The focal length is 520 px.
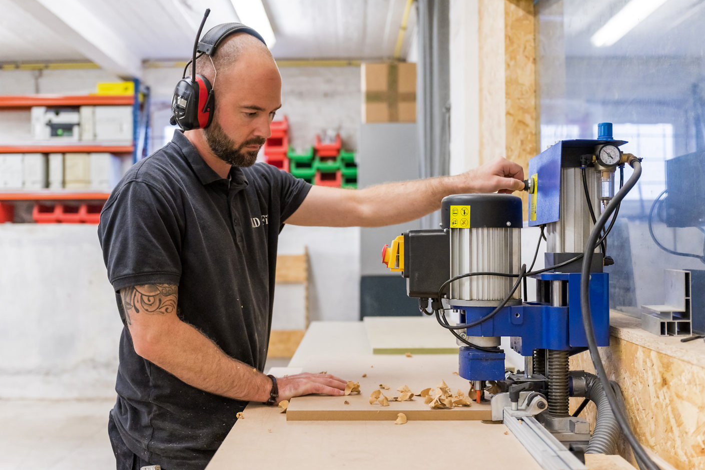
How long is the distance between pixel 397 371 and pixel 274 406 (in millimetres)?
404

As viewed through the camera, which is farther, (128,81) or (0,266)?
(128,81)

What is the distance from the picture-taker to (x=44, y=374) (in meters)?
4.44

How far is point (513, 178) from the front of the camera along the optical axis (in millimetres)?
1322

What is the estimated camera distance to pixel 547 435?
841 mm

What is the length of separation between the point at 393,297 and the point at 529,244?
3.11 meters

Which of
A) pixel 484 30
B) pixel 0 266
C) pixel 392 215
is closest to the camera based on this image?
pixel 392 215

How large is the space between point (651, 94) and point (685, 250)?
1.11 ft

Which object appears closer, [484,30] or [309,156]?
[484,30]

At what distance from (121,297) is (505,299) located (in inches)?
29.9

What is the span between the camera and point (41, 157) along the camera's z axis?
5.19 metres

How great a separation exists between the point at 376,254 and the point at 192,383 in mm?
3610

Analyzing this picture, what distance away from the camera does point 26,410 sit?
4.18 meters

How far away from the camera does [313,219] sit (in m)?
1.68

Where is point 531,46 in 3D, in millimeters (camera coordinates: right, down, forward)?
(638, -670, 1857)

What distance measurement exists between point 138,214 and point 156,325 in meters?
0.23

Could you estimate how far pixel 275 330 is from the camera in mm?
4981

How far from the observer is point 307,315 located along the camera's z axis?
506cm

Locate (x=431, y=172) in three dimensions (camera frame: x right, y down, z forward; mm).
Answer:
(491, -386, 3235)

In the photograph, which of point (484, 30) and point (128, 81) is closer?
point (484, 30)

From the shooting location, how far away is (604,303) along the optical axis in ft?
3.12

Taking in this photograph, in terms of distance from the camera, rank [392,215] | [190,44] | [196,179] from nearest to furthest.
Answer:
[196,179] → [392,215] → [190,44]

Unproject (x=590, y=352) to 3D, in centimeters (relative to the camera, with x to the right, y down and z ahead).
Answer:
(39, 19, 86)
